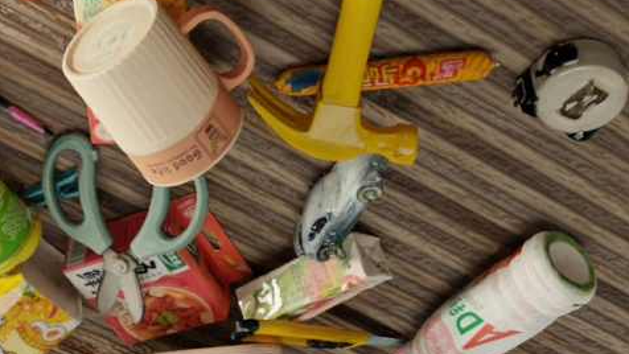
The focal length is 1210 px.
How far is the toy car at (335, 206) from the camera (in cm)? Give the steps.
Edge pixels: (375, 153), (296, 254)
Physical size ≈ 9.9 cm
Size in pixels = √((375 − 296)² + (254 − 153)²) = 128 px
Depth = focal length × physical size / size in pixels = 1210 × 9.9 / 128 = 93.6 cm
